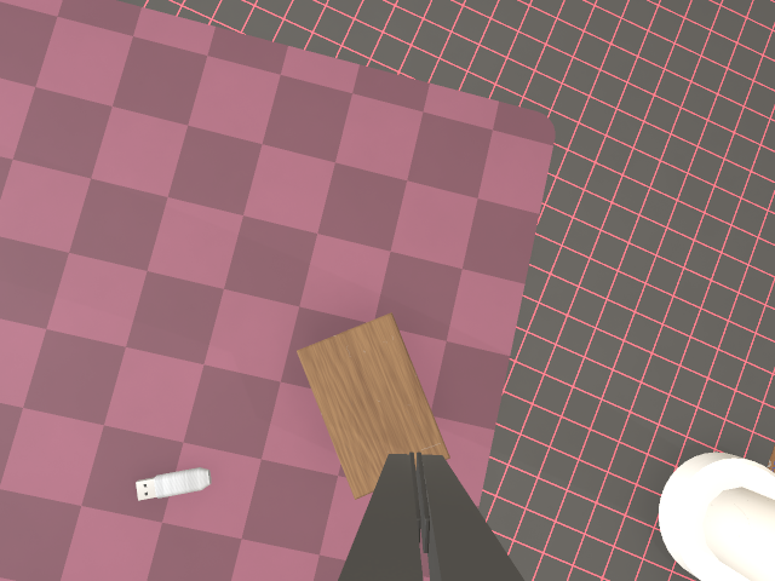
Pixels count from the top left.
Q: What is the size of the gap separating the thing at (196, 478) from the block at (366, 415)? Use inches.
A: 3.5
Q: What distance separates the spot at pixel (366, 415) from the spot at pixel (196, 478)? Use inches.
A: 5.5
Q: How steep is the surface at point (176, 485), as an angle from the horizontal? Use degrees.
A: 2
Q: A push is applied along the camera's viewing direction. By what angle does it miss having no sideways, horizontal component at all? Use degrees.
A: 6
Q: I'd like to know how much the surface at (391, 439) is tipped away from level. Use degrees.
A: 0
